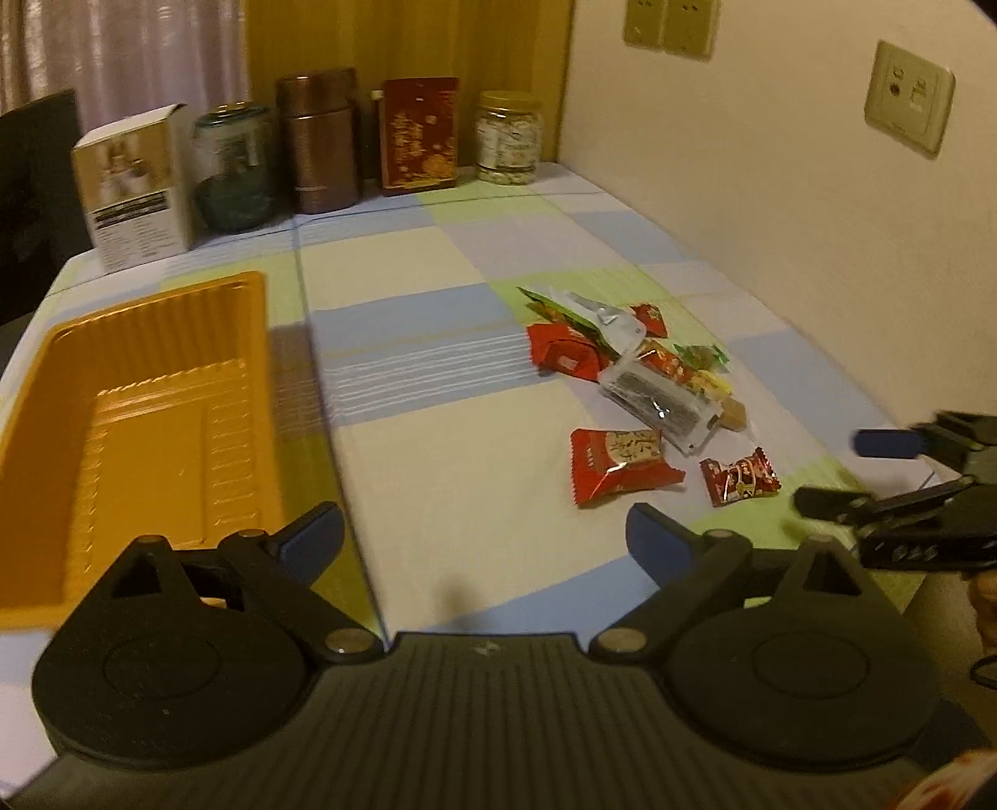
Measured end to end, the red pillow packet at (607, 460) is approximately 0.06m.
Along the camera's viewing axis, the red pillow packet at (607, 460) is 0.26m out.
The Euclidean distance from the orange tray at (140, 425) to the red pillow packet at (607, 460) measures 0.34m.
